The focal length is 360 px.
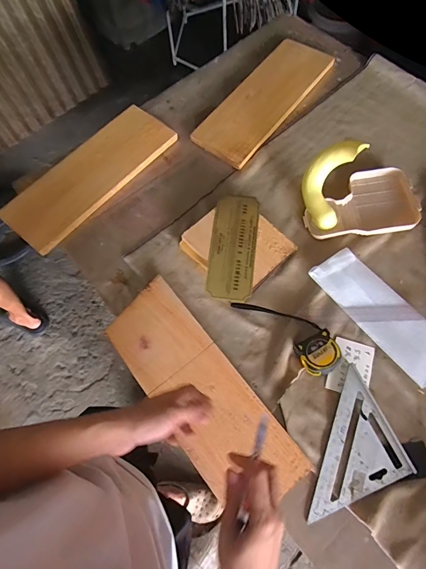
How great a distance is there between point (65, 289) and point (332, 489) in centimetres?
132.3

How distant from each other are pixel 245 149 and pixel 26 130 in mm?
1594

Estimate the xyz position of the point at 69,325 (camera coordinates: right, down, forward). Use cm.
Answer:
(-59.5, 16.8, 147.2)

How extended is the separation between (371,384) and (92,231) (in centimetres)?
62.6

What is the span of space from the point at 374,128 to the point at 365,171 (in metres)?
0.14

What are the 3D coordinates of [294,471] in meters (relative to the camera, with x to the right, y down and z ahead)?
(0.127, 0.291, 0.554)

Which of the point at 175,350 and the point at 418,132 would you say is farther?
the point at 418,132

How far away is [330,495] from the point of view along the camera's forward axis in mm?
553

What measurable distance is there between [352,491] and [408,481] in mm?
88

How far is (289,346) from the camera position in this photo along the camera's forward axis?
0.64 meters

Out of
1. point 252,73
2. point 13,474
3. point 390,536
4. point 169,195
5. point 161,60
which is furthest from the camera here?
point 161,60

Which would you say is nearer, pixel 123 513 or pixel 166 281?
pixel 123 513

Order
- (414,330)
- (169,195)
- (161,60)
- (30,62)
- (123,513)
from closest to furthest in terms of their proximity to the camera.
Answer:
(123,513) < (414,330) < (169,195) < (30,62) < (161,60)

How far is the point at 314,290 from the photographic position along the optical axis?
68.4 centimetres

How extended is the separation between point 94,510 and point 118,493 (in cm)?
6.5

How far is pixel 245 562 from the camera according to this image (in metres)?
0.35

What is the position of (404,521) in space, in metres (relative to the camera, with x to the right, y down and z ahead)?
(0.288, 0.357, 0.537)

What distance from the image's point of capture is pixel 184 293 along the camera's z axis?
707mm

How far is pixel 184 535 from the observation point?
636 millimetres

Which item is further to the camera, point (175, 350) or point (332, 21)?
point (332, 21)

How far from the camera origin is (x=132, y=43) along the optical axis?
220.3cm

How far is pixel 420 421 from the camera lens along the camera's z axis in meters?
0.58

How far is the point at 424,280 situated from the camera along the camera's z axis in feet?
2.23
